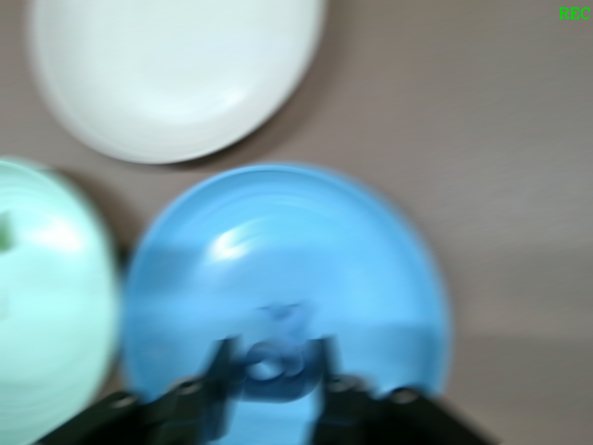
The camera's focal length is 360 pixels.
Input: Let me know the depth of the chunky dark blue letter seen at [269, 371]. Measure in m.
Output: about 0.158 metres
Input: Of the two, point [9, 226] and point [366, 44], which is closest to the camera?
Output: point [366, 44]
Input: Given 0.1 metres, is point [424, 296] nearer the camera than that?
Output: no
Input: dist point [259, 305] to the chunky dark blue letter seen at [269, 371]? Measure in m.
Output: about 0.090 metres
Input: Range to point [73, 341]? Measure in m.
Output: about 0.269 metres
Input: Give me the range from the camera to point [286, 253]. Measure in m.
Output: about 0.243 metres
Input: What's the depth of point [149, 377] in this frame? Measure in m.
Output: about 0.240 metres
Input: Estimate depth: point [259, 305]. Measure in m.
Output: about 0.246 metres
